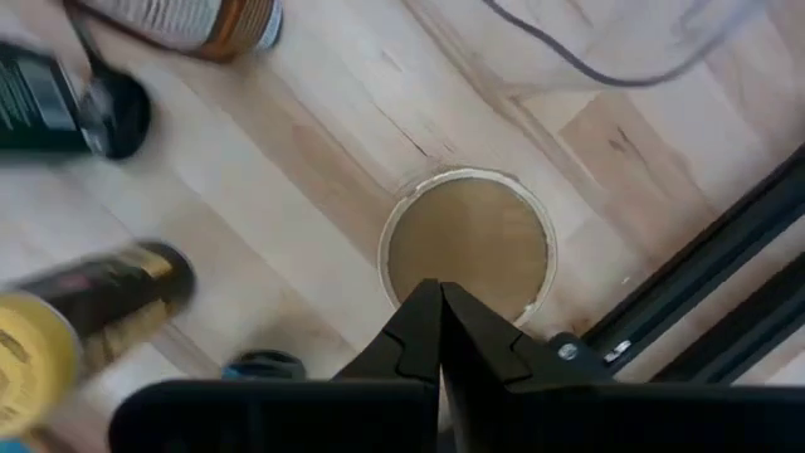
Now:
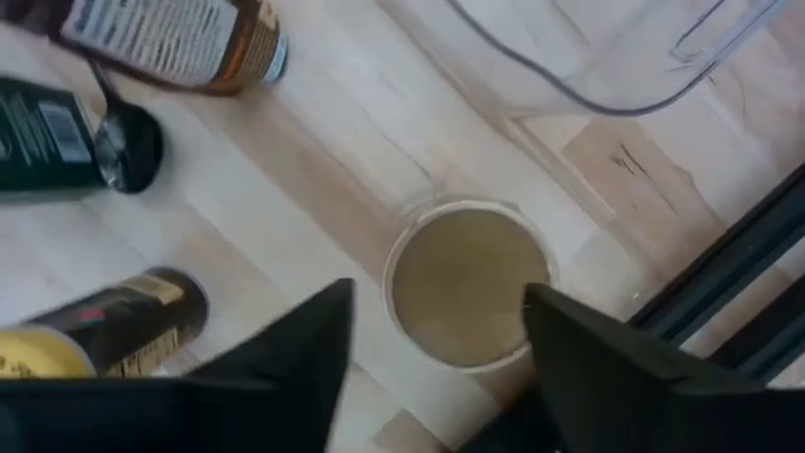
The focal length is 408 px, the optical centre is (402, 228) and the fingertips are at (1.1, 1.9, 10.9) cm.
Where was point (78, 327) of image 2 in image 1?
[62, 295]
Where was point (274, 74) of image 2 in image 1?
[269, 41]
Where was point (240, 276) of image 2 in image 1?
[230, 251]
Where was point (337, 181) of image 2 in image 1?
[332, 157]
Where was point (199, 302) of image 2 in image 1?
[185, 276]
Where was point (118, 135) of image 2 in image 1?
[104, 100]
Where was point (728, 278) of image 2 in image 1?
[716, 266]
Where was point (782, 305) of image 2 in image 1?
[766, 293]
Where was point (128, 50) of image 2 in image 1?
[116, 4]
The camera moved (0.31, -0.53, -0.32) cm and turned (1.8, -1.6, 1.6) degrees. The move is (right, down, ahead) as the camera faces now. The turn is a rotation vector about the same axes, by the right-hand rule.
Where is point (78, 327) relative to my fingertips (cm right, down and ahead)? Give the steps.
Match in image 1: (62, 295)
Lens distortion: small, but the point shifts too little to triangulate reliably
Depth ≈ 15.7 cm
Right of the camera ≈ -12.6 cm
Down from the camera ≈ 3.9 cm
Offset = (right, down, depth) - fingertips = (-12.6, 3.9, 15.7) - (1.1, 1.9, 10.9) = (-13.7, 2.0, 4.8) cm
Between the fingers? no
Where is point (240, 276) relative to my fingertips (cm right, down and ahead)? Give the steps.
Match in image 1: (230, 251)
Lens distortion: small
Corrected for the turn = (230, 251) rotated by (-1.8, 1.6, -1.6) degrees = (244, 268)
Disparity in y = 268 - 276 = -8 px, too small to triangulate
Depth ≈ 24.2 cm
Right of the camera = (x - centre x) × depth / focal length = (240 - 402) × 24.2 / 408 = -9.6 cm
Down from the camera = (y - centre y) × depth / focal length = (276 - 228) × 24.2 / 408 = 2.8 cm
Offset = (right, down, depth) - fingertips = (-9.6, 2.8, 24.2) - (1.1, 1.9, 10.9) = (-10.7, 0.9, 13.3) cm
Between the fingers? no
